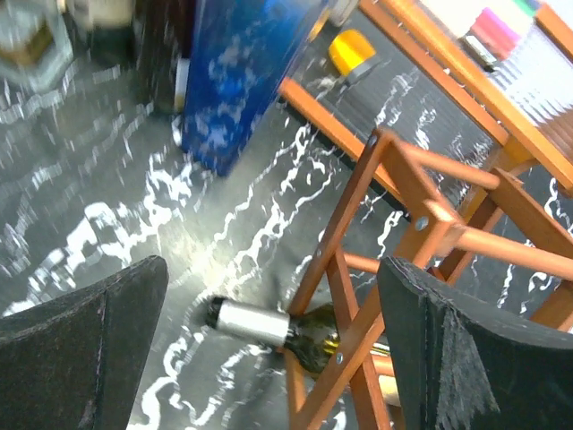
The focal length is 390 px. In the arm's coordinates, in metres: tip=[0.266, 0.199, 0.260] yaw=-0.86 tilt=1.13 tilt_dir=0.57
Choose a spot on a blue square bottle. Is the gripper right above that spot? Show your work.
Blue square bottle: pixel (252, 31)
Going straight down, the gripper lands at: (211, 293)
Offset right in the image ≈ -0.004 m
Offset up in the image ≈ 0.130 m
Image right, in the arm's axes = (cos(yaw), sin(yaw)) = (cos(-0.86), sin(-0.86)) = (0.652, -0.758)
Image up, in the arm's axes = (-sin(yaw), cos(yaw)) = (0.758, 0.652)
Move = offset right × image right + offset up × image up = -0.004 × (0.652, -0.758) + 0.130 × (0.758, 0.652) = (0.096, 0.088) m
Goal = tip + move = (0.266, 0.199) + (0.096, 0.088) = (0.362, 0.287) m
Distance to move = √(0.096² + 0.088²) = 0.130 m
Lined up (within 0.02 m)? 0.130 ≥ 0.02, so no
